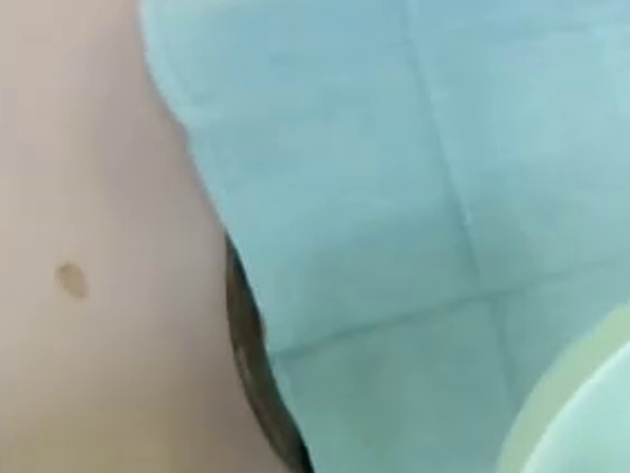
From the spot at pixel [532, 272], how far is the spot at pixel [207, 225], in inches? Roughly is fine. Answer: 5 in
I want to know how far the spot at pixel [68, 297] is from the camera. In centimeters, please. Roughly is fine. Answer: 32 cm
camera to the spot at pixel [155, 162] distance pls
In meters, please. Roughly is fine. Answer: 0.32 m
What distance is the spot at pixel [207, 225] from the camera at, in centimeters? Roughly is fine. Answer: 32 cm
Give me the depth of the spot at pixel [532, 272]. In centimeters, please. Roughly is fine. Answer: 31 cm
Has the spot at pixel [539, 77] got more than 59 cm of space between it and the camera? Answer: no
